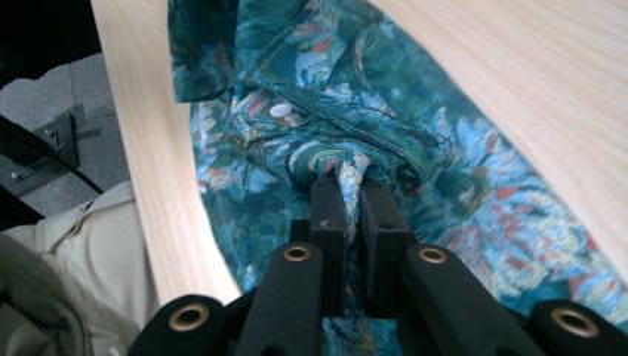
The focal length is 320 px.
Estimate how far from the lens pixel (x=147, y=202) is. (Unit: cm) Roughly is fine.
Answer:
24 cm
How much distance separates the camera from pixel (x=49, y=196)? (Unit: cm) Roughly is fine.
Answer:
117 cm
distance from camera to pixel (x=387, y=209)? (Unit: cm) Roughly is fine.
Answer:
8 cm
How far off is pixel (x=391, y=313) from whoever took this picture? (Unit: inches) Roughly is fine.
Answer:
3 in
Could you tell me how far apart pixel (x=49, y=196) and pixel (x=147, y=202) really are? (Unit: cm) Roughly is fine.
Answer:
125 cm
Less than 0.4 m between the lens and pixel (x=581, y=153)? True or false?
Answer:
true
